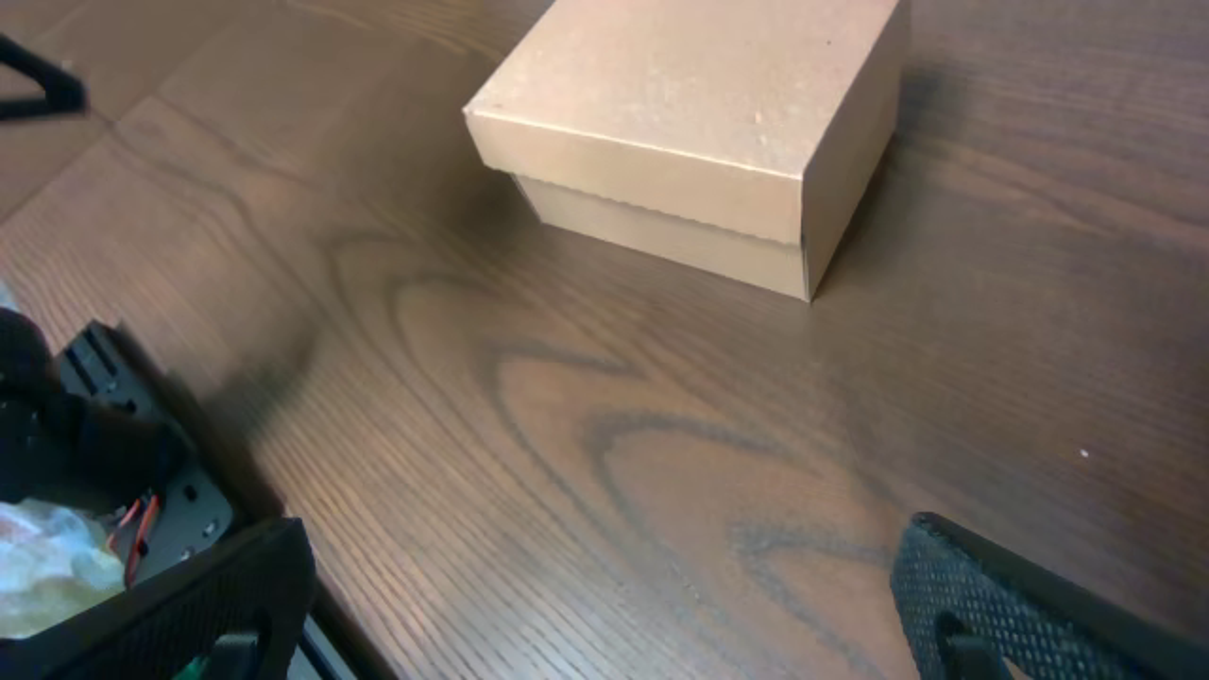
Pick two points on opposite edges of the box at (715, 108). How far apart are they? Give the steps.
Physical size ≈ 21.4 cm
Edges: (514, 49), (878, 157)
Apparent size = √((878 − 514)² + (157 − 49)²) = 380 px
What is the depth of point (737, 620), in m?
0.272
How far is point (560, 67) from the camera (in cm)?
33.4
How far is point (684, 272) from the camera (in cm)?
37.1
